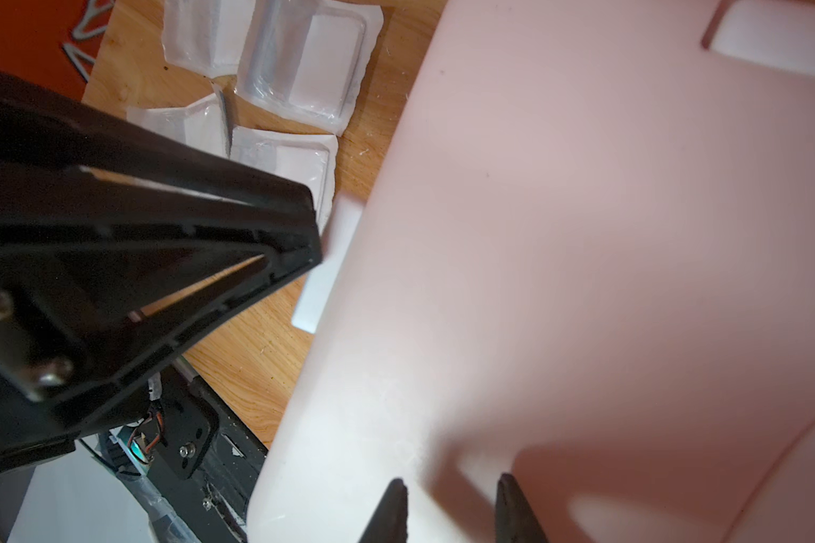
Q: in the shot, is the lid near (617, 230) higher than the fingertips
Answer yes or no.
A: yes
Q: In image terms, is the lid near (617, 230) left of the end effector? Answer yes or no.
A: no
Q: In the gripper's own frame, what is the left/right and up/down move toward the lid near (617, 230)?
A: right 0.040 m and up 0.061 m
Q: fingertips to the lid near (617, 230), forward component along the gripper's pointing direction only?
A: 0.025 m
